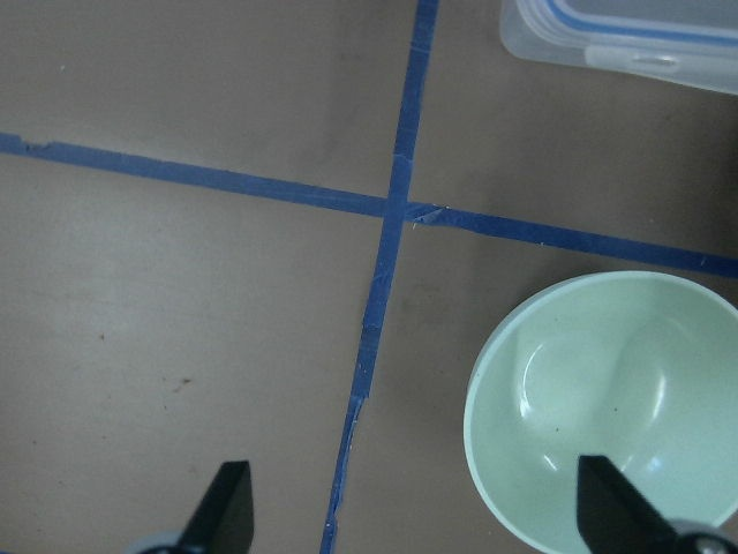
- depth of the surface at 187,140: 26.7 cm.
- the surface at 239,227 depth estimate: 27.4 cm.
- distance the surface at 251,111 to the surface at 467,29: 11.1 cm.
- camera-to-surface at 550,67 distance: 25.7 cm.
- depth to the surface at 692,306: 23.5 cm.
